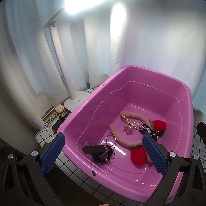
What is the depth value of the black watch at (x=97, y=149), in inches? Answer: Approximately 9 inches.
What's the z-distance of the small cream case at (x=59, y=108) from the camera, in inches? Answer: Approximately 18 inches.
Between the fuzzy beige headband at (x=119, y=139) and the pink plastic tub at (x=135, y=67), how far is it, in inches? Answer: Approximately 10 inches.
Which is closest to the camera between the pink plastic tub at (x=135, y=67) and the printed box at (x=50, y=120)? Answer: The pink plastic tub.
